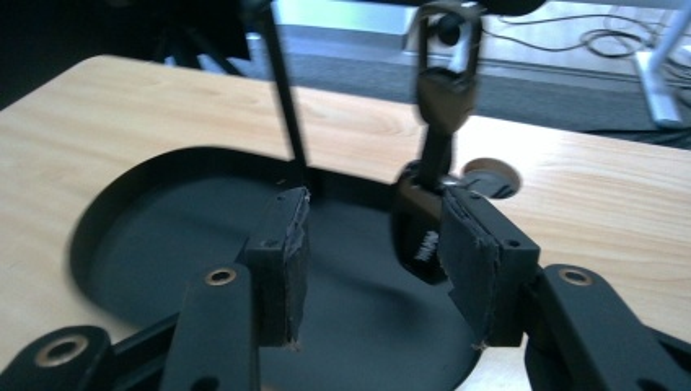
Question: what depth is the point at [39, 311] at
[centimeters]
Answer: Roughly 24.8cm.

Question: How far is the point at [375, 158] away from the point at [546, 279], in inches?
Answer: The distance is about 10.7in.

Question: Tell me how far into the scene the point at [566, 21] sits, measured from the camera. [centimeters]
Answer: That's 179.5cm.

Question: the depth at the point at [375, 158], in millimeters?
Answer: 334mm from the camera.

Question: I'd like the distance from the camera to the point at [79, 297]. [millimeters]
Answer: Approximately 254mm.

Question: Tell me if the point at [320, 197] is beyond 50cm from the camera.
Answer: No

